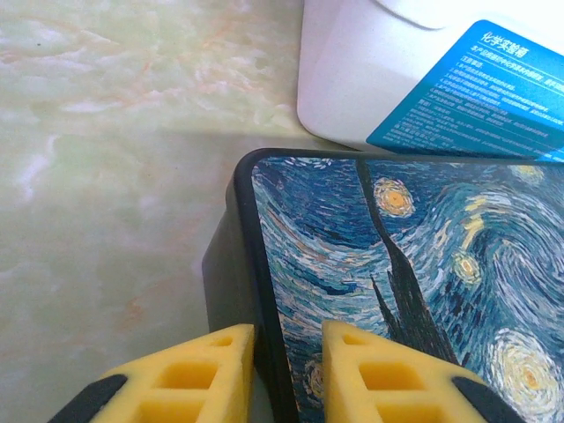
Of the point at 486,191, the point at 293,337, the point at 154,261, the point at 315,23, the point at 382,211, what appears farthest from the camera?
the point at 315,23

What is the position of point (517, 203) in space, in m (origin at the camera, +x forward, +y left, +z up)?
(0.151, -0.104, 0.004)

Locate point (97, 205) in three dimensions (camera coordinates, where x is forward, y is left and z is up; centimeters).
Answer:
(17.5, 9.4, 0.3)

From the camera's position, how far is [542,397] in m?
0.109

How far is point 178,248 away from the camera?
0.180 m

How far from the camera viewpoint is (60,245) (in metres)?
0.161

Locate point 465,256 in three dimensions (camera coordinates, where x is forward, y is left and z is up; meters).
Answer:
(0.126, -0.067, -0.016)

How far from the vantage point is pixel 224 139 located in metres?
0.223

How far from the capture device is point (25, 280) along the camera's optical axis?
0.150 m

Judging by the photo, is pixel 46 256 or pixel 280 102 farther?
pixel 280 102

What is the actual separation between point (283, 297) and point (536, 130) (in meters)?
0.220

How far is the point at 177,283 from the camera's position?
6.77 inches

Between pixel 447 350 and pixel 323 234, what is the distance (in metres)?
0.051

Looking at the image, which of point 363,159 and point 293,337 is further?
point 363,159

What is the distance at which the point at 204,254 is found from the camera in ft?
0.601

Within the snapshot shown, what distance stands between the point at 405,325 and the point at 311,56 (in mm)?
192

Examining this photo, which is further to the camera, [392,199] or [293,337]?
[392,199]

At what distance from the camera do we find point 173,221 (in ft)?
0.609

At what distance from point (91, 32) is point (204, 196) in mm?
139

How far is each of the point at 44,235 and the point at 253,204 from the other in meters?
0.117

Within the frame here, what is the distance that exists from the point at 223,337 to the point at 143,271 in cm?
10.4

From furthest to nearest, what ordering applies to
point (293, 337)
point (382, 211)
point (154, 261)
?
point (154, 261) → point (382, 211) → point (293, 337)

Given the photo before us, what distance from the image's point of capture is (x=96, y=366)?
145 millimetres
